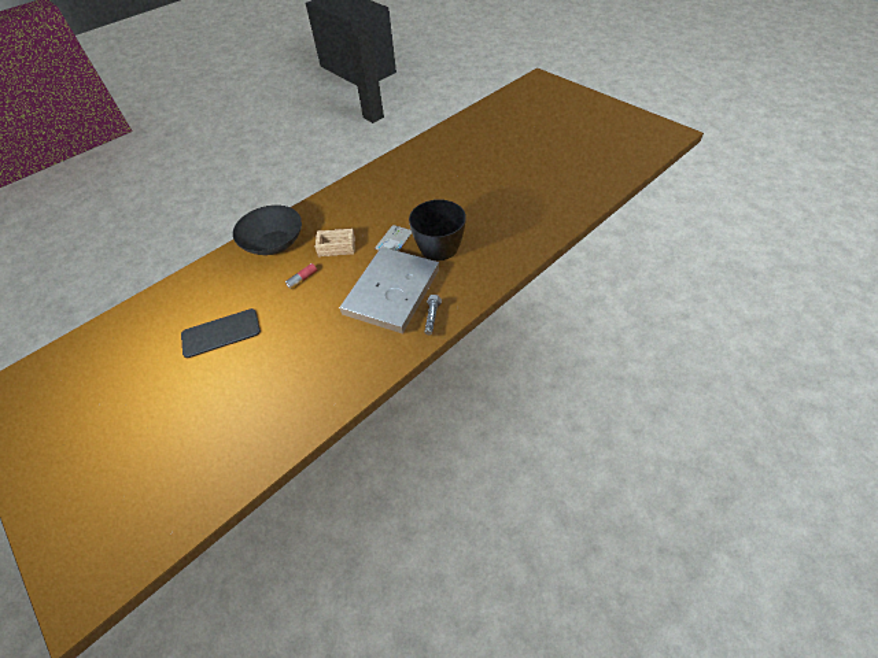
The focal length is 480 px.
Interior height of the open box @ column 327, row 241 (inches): 0.9
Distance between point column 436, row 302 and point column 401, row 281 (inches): 3.6
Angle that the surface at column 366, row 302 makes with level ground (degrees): 0
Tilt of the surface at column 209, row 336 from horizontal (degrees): 0
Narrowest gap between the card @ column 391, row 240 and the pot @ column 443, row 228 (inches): 1.3
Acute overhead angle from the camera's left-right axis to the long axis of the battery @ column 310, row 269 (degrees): 47
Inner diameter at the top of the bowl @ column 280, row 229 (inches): 5.9
